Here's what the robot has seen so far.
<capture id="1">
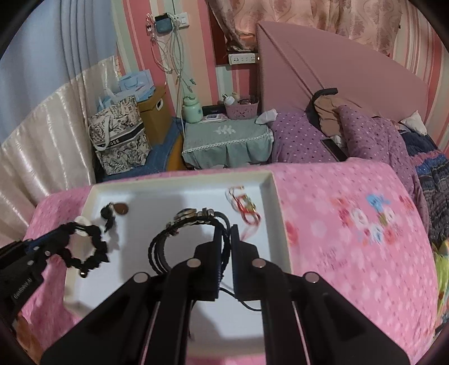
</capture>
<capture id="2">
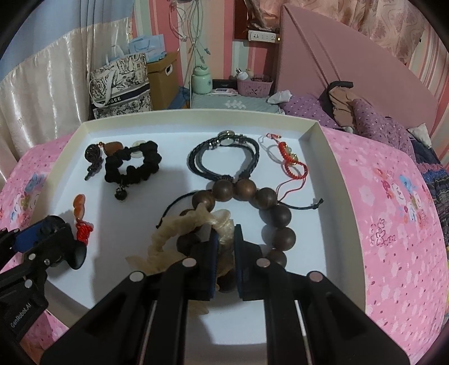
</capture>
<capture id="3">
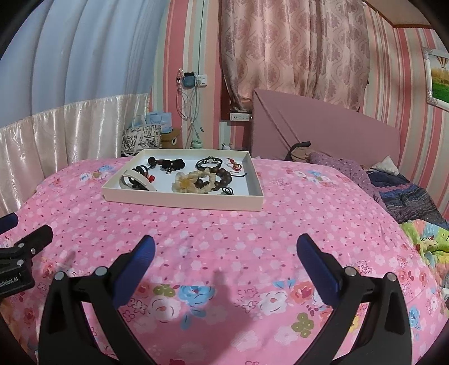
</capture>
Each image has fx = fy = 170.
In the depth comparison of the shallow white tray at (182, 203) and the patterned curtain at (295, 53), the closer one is the shallow white tray.
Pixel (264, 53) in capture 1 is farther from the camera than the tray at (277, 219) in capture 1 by 44.8 centimetres.
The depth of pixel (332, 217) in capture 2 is 13.6 centimetres.
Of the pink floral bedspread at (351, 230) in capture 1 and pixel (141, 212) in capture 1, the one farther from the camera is pixel (141, 212) in capture 1.
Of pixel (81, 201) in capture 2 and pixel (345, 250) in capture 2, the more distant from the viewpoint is pixel (81, 201) in capture 2.
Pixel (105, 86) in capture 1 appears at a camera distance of 70.8 centimetres.
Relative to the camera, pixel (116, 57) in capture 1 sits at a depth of 64.7 centimetres.
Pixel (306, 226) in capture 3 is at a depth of 27.3 centimetres.
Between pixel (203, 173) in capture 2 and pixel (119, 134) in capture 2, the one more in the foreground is pixel (203, 173) in capture 2.
